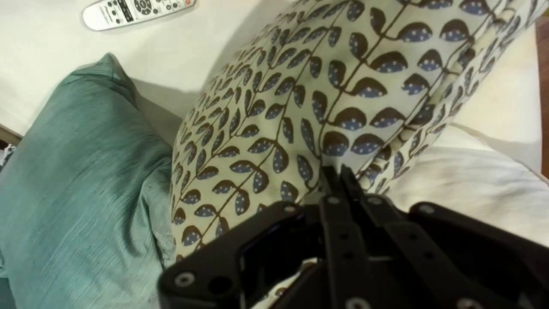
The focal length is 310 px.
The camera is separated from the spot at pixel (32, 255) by 41.9 cm.
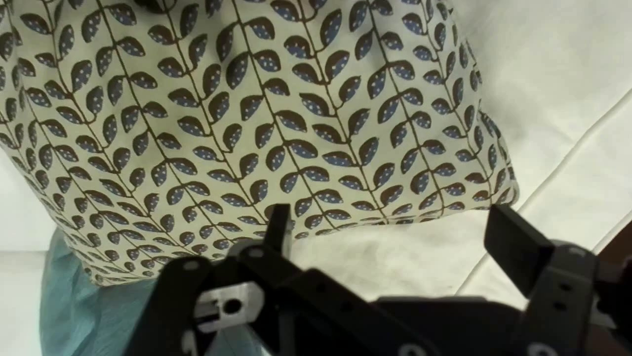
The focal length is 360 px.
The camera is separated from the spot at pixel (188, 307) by 9.0 cm.
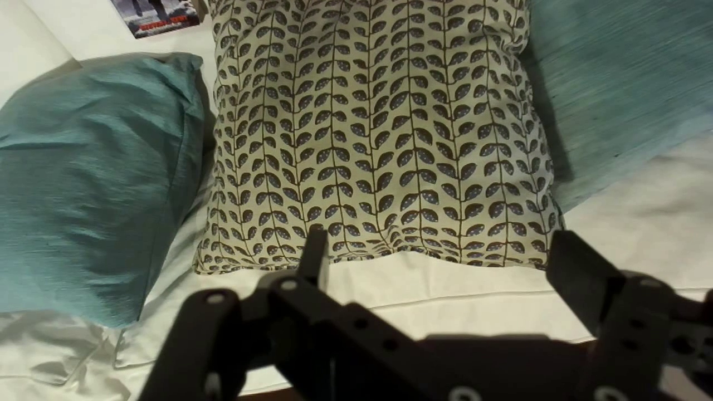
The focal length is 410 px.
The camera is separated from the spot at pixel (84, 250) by 51.5 cm.
